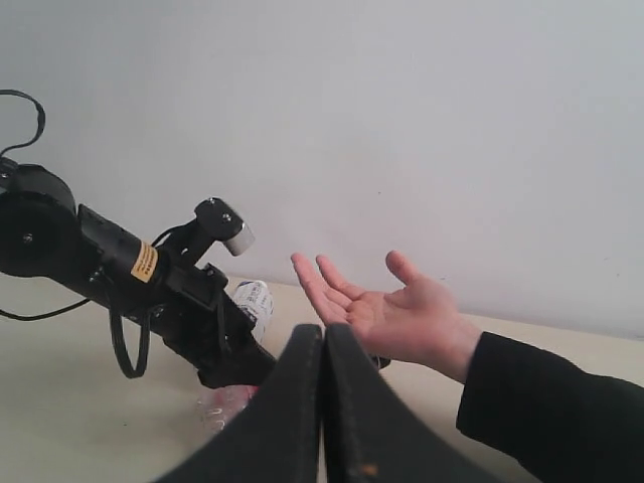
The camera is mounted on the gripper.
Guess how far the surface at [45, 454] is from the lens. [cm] I'd say 47.2 centimeters.
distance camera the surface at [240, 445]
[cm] Estimated at 6.9 centimeters.
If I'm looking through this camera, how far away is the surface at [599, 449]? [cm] The depth is 30.1 centimeters.
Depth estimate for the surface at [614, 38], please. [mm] 547 millimeters or so.
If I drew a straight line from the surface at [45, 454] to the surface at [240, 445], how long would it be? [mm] 509 millimeters
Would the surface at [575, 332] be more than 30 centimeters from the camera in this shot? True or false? True.
